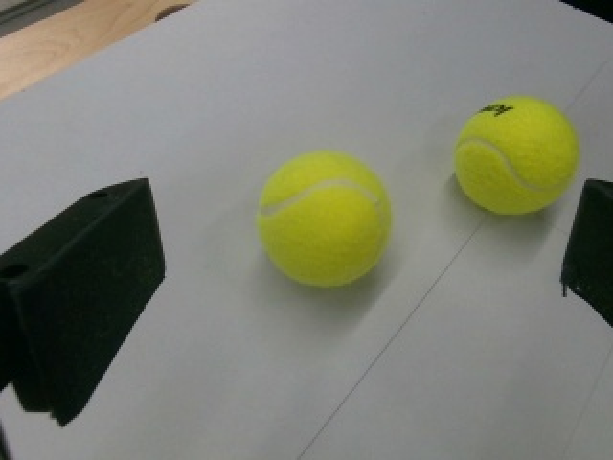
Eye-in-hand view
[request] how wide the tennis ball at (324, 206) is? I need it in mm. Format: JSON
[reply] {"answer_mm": 61}
